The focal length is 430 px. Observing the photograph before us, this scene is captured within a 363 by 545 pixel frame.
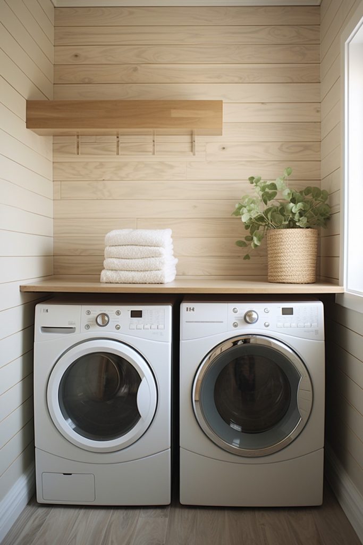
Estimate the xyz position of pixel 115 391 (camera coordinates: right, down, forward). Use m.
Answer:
(-0.28, 0.50, 1.82)

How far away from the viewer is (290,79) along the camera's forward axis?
7.42 feet

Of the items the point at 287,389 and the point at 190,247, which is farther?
the point at 190,247

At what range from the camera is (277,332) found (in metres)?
1.78

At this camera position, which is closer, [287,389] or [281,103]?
[287,389]

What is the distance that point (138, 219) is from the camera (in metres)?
2.30

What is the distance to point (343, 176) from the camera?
1859mm

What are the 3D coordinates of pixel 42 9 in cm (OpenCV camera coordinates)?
(-68, -129, 211)

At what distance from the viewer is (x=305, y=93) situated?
2.26 metres

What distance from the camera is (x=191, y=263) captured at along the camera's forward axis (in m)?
2.30

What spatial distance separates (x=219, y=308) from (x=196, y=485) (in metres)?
0.75

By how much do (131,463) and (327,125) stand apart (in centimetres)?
181

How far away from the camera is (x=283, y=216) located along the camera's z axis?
1.99 meters

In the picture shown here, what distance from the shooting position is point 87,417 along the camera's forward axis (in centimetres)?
183

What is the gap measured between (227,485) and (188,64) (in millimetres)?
2047

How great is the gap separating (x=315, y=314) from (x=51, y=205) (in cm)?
145

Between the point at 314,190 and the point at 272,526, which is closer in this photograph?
the point at 272,526

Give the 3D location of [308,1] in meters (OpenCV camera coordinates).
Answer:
(0.65, -1.39, 2.21)

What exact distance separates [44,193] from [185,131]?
2.55ft

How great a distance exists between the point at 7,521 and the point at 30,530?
0.09 meters

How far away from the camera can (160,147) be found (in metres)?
2.29
